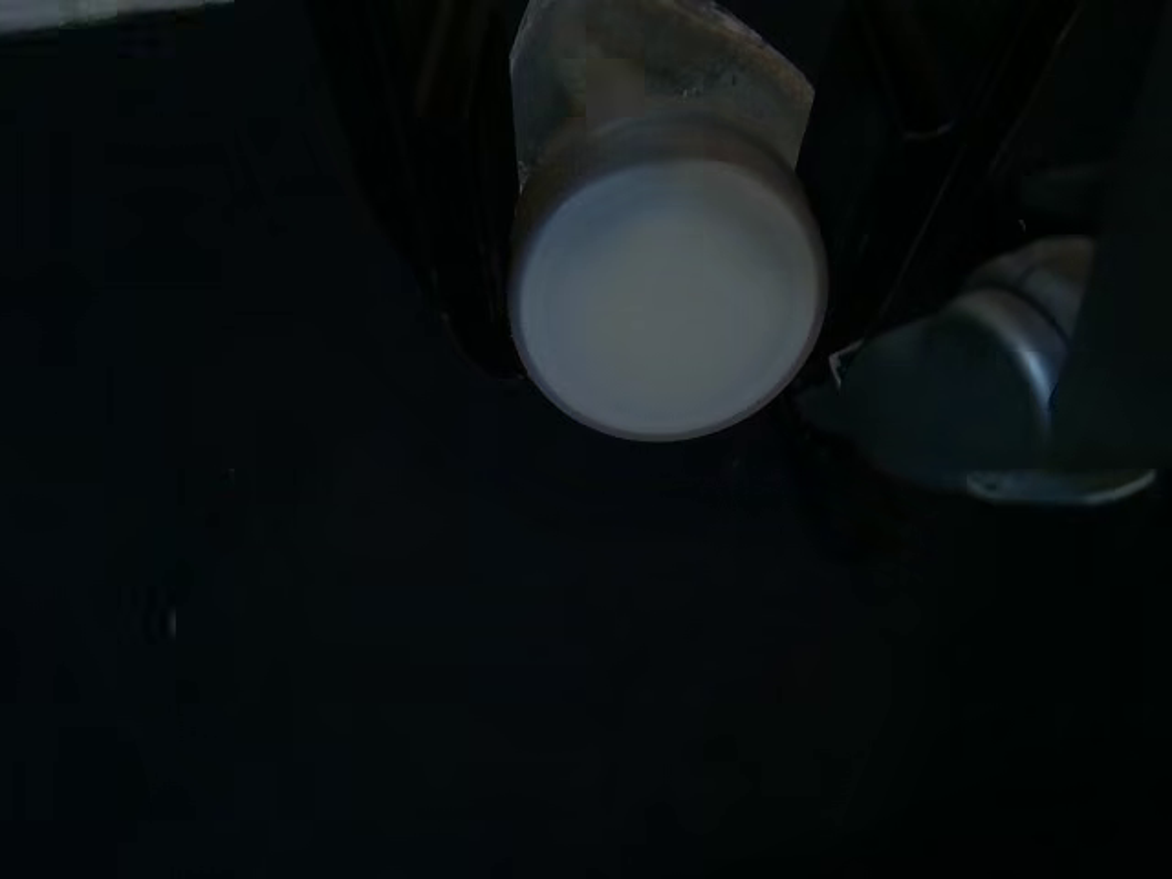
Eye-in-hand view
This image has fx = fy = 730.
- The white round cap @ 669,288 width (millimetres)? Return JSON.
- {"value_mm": 34}
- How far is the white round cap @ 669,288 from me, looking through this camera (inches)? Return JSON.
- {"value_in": 3.1}
